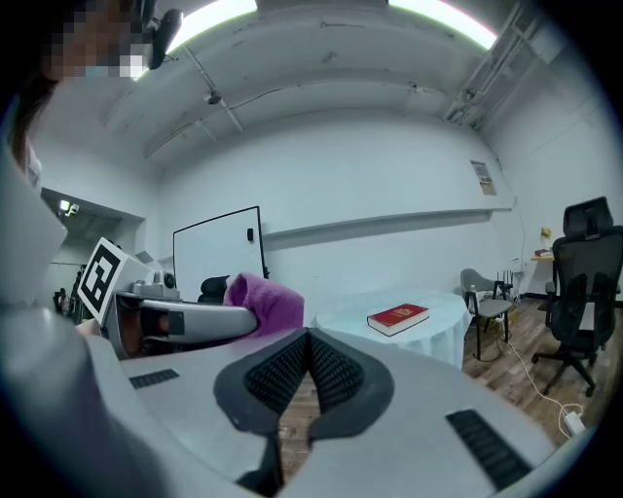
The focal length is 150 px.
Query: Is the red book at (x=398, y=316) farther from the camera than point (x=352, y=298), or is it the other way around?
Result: Point (x=352, y=298)
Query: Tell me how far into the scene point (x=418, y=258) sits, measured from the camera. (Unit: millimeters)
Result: About 1381 millimeters
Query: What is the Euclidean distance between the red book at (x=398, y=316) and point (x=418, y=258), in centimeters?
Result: About 109.5 centimeters
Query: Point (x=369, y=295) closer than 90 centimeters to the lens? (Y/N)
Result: N
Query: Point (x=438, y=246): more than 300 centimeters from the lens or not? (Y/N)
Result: N
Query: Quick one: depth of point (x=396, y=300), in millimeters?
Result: About 973 millimeters
